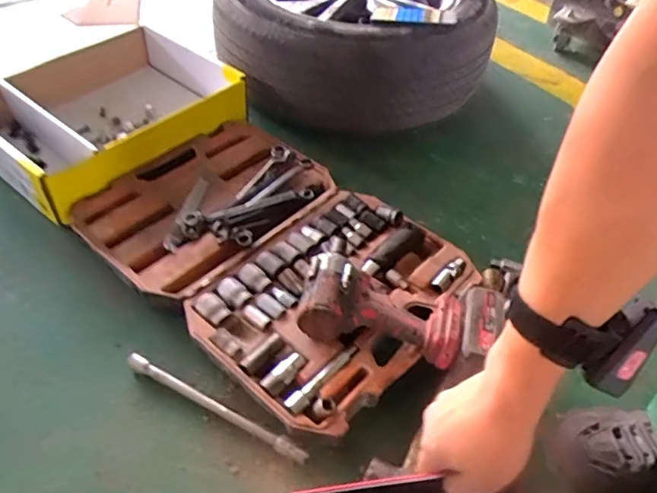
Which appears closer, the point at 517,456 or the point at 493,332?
the point at 517,456

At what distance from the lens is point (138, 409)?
0.67 m

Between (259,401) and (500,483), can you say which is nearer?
(500,483)

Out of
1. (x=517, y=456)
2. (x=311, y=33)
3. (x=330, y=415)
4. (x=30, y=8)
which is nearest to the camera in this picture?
(x=517, y=456)

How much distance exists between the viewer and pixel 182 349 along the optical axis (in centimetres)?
74.8

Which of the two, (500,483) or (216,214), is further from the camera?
(216,214)

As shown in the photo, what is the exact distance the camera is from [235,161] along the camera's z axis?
3.166 feet

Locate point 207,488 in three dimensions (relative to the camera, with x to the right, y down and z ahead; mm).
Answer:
(-143, 285, 622)

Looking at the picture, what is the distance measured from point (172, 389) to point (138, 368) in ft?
0.18

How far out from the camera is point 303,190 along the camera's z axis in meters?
0.91

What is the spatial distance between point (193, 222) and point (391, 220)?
316mm

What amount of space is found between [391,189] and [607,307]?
2.243ft

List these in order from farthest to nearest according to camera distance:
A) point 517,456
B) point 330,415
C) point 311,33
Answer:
point 311,33
point 330,415
point 517,456

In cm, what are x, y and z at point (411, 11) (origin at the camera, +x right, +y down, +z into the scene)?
(16.6, -47.2, 106.4)

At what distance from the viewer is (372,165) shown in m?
1.00

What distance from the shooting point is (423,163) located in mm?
1048

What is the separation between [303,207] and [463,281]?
0.930 ft

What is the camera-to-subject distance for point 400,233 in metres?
0.85

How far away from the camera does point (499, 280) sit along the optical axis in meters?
0.83

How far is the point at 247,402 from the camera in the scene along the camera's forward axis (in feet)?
2.24

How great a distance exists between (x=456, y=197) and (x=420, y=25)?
13.29 inches

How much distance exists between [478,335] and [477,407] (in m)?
0.27

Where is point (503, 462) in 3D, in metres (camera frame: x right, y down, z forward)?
(0.132, 0.163, 0.399)
